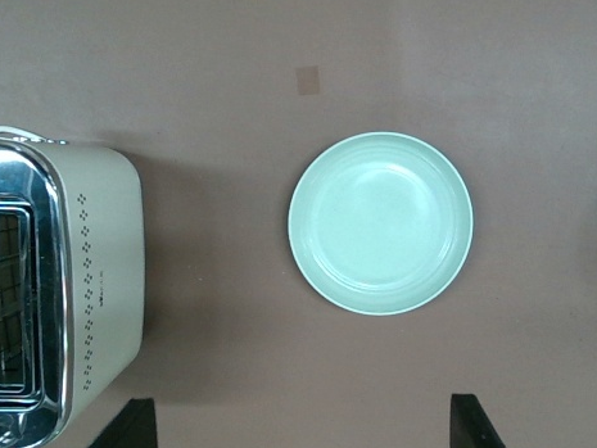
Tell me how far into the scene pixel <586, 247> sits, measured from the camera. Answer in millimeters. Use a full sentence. The camera's distance to pixel <586, 247> comes out to 547 millimeters.
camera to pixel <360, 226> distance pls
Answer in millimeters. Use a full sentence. In this image, the depth of pixel <360, 226> is roughly 550 millimeters.
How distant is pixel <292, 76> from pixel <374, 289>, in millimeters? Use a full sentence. From pixel <374, 289> to pixel <292, 76> it is 252 millimeters.
